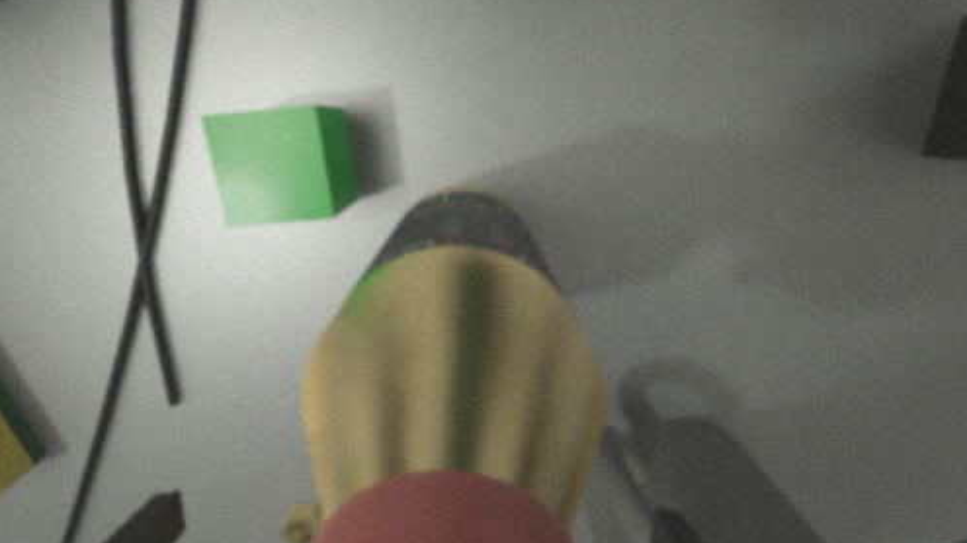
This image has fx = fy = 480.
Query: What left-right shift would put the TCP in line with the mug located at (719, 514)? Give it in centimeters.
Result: Right by 8.9 cm.
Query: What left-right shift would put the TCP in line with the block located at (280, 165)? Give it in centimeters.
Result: Left by 4.6 cm.
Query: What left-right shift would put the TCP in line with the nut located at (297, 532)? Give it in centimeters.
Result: Left by 6.7 cm.
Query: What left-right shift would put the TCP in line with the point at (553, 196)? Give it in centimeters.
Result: Right by 4.0 cm.
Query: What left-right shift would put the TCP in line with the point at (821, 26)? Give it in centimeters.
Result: Right by 12.5 cm.
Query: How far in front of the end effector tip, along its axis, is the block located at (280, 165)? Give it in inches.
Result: Approx. 2.7 in.
